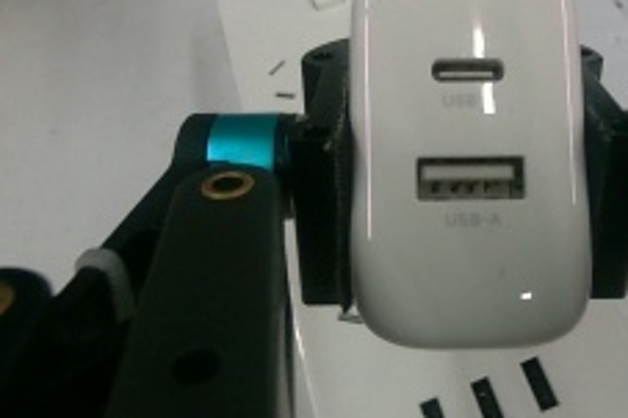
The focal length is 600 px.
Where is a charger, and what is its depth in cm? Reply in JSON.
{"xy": [468, 217], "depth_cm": 9.0}
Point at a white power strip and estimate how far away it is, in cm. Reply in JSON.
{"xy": [396, 400], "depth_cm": 15.3}
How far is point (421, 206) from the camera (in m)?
0.091
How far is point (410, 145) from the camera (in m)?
0.093
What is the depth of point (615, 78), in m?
0.232
